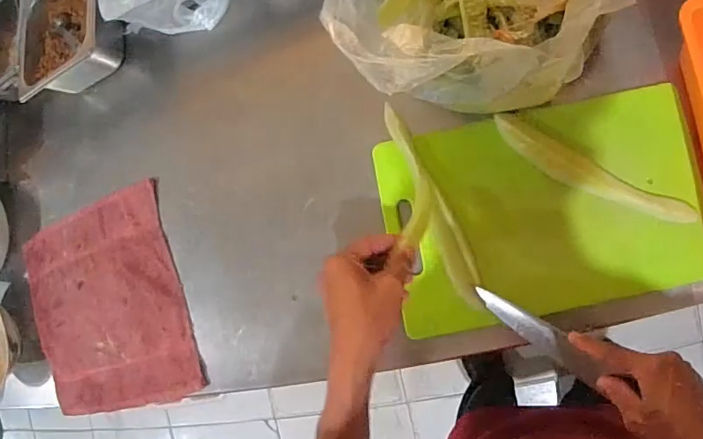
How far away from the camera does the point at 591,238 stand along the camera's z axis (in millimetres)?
486

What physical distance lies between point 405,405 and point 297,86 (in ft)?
3.30

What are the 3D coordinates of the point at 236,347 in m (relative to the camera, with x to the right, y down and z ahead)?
(-0.134, 0.145, 0.604)

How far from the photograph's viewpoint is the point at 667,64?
0.48 m

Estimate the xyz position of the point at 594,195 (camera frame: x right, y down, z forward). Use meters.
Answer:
(0.231, -0.024, 0.483)

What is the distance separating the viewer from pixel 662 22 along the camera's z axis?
1.586 feet

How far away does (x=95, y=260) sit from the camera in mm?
681

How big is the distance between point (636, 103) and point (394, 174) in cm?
25.9

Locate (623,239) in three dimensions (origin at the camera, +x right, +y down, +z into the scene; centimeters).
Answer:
(25.9, 1.9, 47.4)

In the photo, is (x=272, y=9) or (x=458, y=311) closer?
(x=458, y=311)

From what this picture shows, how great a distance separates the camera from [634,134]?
1.575 ft

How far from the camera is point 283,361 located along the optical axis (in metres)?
0.58

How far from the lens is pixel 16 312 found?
813 millimetres

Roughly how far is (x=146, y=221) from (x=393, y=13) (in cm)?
39.6

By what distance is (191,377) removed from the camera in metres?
0.62

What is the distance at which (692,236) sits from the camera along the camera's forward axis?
450 mm

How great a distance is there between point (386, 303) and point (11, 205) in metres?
0.68

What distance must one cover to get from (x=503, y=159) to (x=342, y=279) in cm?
20.5

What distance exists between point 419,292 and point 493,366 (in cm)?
84.1
